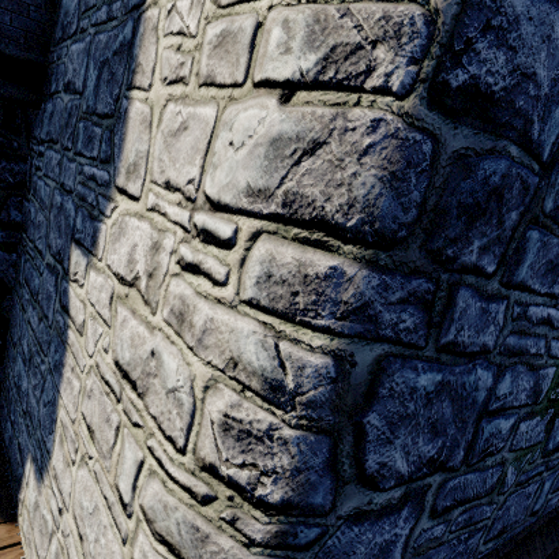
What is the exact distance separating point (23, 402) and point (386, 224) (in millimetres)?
4398

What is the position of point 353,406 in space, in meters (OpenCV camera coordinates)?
(0.26, 0.46, 1.62)

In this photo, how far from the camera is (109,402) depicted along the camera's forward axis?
8.09ft

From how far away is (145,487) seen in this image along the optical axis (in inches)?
81.1

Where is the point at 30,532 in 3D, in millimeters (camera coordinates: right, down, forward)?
(-2272, 2301, 3813)

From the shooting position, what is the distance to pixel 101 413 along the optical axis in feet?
8.40

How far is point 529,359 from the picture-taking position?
2276 mm

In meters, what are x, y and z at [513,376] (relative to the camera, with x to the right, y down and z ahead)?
(1.12, 0.47, 2.22)

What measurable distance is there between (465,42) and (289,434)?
1.38m

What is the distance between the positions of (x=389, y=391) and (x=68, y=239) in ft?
8.99

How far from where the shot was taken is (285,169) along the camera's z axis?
1.50 metres

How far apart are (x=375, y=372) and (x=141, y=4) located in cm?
233

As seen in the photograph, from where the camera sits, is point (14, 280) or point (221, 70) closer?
point (221, 70)

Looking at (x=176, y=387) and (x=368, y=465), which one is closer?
(x=368, y=465)

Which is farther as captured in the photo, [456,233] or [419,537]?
[419,537]

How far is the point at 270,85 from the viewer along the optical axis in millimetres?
1494

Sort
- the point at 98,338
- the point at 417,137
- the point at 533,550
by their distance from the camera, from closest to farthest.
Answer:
the point at 417,137, the point at 98,338, the point at 533,550

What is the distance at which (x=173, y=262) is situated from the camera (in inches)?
76.4

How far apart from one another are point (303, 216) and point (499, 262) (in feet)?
2.61

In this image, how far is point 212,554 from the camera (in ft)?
5.92

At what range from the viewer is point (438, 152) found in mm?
1416

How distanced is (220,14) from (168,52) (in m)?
0.47

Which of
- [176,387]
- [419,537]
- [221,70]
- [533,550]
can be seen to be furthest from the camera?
[533,550]
